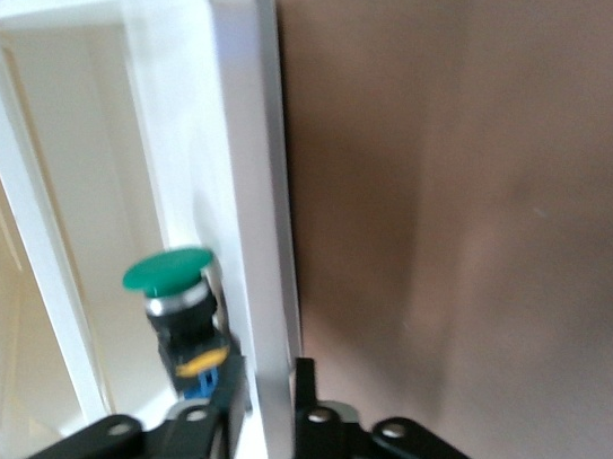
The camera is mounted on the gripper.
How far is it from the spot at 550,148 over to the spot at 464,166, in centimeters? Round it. Roughly 3 cm.
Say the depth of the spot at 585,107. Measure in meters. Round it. Roughly 0.12 m.
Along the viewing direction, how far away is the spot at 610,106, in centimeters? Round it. Roughly 12 cm.
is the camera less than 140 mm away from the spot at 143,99 No.
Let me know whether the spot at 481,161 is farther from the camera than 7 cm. Yes.
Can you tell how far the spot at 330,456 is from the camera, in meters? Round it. Roughly 0.10 m.
